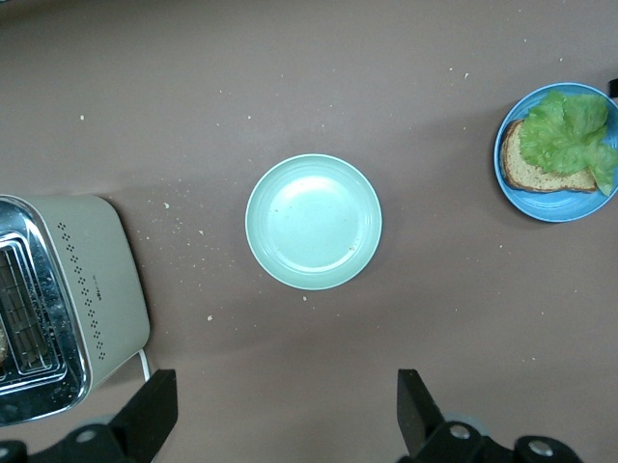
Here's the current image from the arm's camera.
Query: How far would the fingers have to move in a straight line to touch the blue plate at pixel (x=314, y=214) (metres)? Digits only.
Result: 0.402
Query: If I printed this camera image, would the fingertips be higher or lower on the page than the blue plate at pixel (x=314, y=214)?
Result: lower
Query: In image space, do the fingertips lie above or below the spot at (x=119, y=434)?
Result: above
